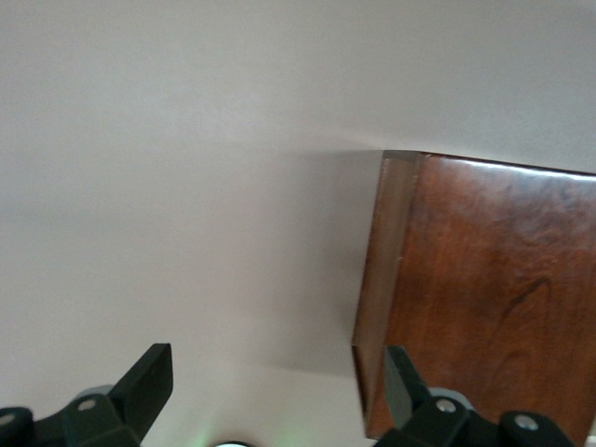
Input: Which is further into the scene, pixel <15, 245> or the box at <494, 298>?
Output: pixel <15, 245>
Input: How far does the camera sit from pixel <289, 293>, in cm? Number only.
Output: 62.8
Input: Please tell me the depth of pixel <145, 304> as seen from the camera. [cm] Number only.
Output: 64.4
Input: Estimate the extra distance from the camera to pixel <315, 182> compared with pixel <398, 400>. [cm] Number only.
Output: 45.5
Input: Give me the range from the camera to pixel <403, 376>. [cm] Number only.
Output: 12.4
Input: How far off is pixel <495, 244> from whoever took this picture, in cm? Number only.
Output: 37.8
